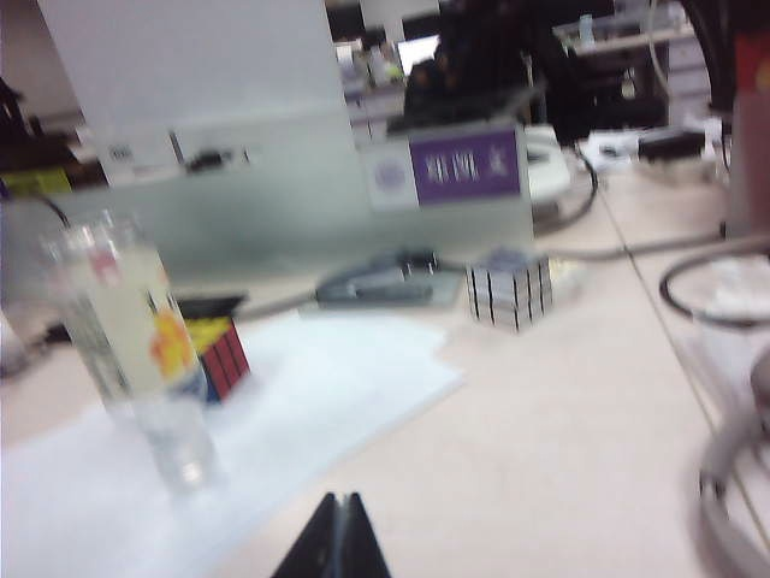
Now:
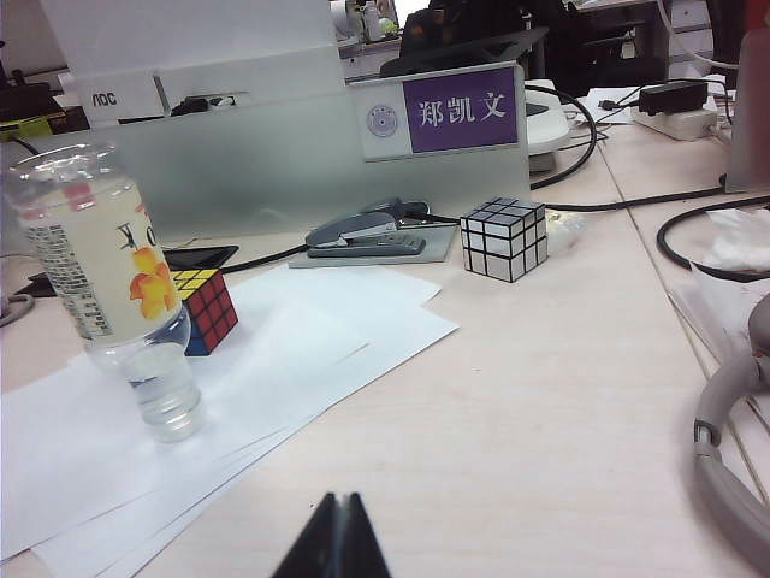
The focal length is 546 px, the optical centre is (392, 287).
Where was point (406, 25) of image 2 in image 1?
[411, 75]
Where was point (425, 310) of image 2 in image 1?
[433, 359]
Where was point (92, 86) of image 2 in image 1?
[109, 142]
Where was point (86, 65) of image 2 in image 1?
[103, 121]
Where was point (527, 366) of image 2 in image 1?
[534, 416]
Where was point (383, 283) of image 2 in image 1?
[391, 332]
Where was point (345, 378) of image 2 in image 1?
[355, 429]
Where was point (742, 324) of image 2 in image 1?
[745, 375]
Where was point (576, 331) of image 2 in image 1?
[582, 381]
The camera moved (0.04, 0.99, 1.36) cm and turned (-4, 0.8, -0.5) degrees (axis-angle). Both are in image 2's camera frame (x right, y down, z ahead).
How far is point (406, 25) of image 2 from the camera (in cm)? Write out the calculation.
In image 1: (411, 75)
Lens distortion: small
Without the rotation = (411, 75) rotated by (4, -0.8, 0.5) degrees = (406, 30)
Parallax in y = 30 - 25 = 5 px, too small to triangulate
Estimated depth ~ 283.7 cm
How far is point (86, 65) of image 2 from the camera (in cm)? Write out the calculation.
In image 1: (103, 121)
Lens distortion: small
Without the rotation = (103, 121) rotated by (4, -0.8, 0.5) degrees = (88, 74)
Parallax in y = 74 - 65 = 9 px, too small to triangulate
Estimated depth ~ 91.8 cm
